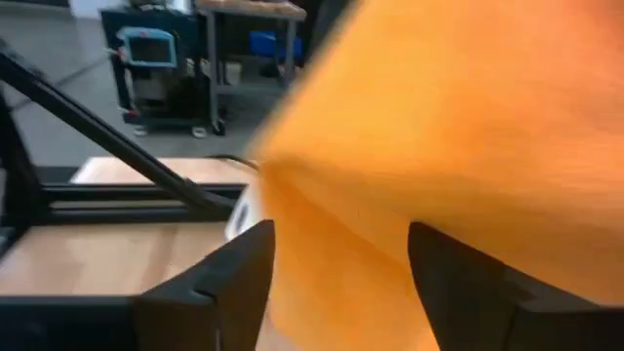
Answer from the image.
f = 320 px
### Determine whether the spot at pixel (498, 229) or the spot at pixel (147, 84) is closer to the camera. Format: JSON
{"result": "spot at pixel (498, 229)"}

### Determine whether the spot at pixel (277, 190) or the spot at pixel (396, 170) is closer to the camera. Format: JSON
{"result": "spot at pixel (396, 170)"}

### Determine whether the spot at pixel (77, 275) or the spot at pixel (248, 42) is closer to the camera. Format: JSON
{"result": "spot at pixel (77, 275)"}

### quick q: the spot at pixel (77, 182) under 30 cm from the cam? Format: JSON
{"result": false}

